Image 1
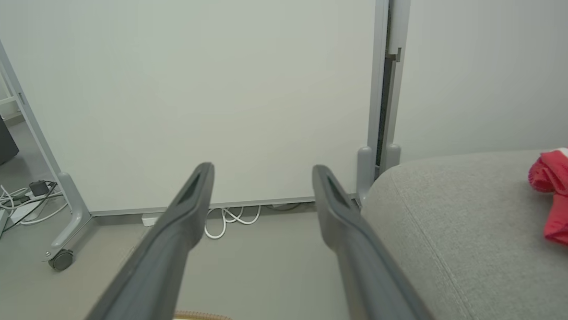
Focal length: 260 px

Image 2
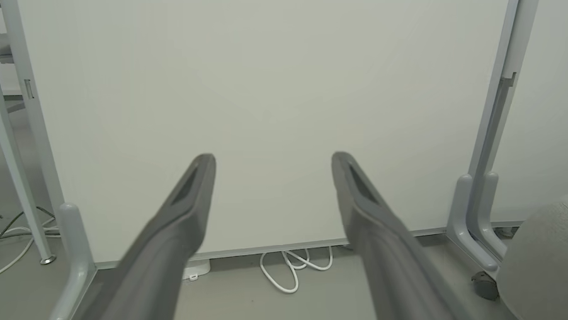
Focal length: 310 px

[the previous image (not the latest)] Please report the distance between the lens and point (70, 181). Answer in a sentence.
Seen from the camera, point (70, 181) lies at a depth of 781mm.
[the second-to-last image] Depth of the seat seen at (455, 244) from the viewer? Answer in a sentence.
The seat seen at (455, 244) lies at roughly 288mm from the camera.
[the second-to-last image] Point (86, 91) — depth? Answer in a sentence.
The distance between the lens and point (86, 91) is 651mm.
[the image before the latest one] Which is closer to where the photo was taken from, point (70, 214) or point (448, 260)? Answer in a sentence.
From the camera's viewpoint, the closer of point (70, 214) and point (448, 260) is point (448, 260).
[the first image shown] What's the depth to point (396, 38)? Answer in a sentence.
Point (396, 38) appears at a camera distance of 619mm.
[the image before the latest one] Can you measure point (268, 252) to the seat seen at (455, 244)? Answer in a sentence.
Measured in 3D, the distance from point (268, 252) to the seat seen at (455, 244) is 539mm.
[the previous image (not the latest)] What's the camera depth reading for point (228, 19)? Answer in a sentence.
Point (228, 19) is at a depth of 586mm.
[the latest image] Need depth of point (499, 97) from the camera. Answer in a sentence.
Point (499, 97) is at a depth of 724mm.
